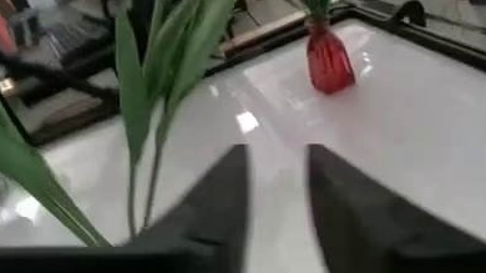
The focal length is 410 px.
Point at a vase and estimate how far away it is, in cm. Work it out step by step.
Pixel: (332, 77)
Edge pixels: (311, 19), (337, 91)
Size in pixels = √((337 − 311)² + (91 − 19)²) = 77 px
Actual size ≈ 11.8 cm
Distance from the camera = focal length × actual size / size in pixels = 410 × 11.8 / 77 = 62.8 cm
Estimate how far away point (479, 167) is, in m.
0.401
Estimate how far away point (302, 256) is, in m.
0.379
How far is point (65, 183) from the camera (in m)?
0.644
